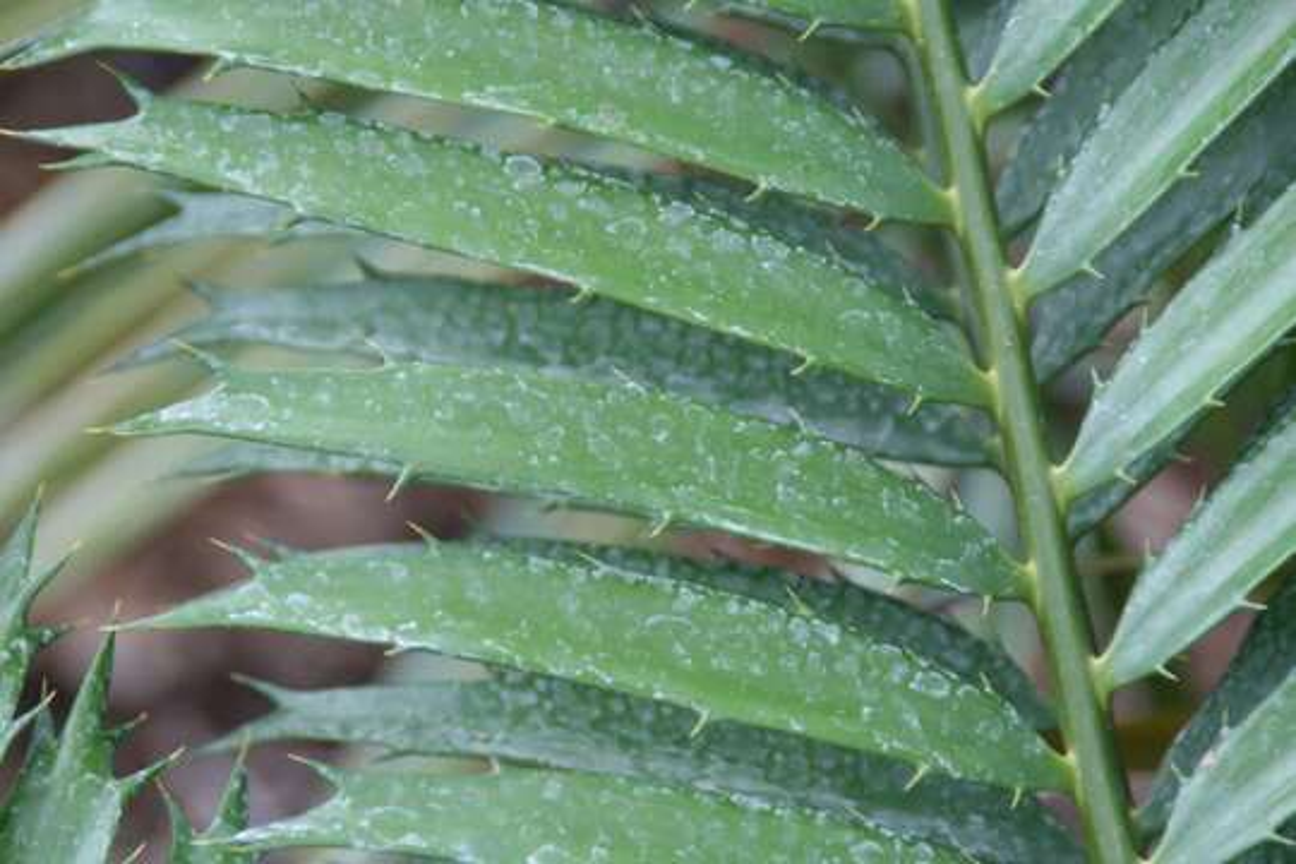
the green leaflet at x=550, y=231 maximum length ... 14.5 cm
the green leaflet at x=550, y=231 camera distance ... 46.4 cm
